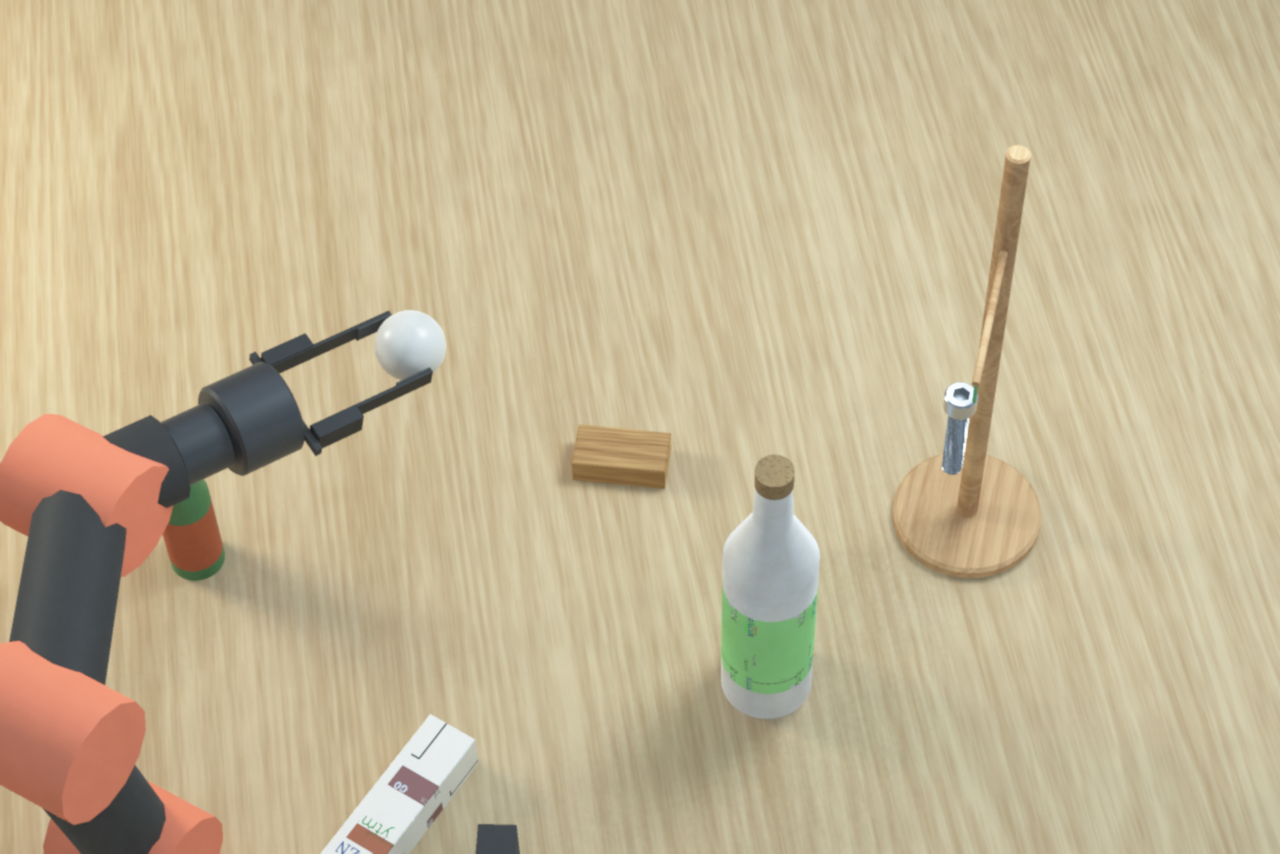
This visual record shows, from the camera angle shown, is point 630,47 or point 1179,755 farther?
point 630,47

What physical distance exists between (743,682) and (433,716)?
0.254 metres

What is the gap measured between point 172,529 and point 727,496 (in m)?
0.482

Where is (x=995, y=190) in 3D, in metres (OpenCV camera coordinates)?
(0.341, -0.227, 2.543)

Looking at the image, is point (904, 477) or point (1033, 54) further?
point (1033, 54)

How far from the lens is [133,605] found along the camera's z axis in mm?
2279

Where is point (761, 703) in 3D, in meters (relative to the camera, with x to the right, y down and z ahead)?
(0.100, 0.227, 2.182)

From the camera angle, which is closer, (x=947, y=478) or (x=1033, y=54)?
(x=947, y=478)

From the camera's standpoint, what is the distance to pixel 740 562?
2.050m

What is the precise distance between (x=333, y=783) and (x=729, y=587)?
0.374m

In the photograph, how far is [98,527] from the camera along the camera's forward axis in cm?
192.3

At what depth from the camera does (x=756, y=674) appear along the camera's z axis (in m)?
2.147

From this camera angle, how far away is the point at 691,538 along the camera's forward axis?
7.579 ft

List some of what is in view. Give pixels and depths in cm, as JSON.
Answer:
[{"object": "bottle", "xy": [769, 600], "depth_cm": 205.6}, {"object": "block", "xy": [621, 456], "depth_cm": 233.0}]

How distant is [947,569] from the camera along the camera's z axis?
2273 mm

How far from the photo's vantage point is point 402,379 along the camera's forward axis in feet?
6.893

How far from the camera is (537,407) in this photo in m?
2.398

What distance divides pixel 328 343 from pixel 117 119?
63.7 centimetres
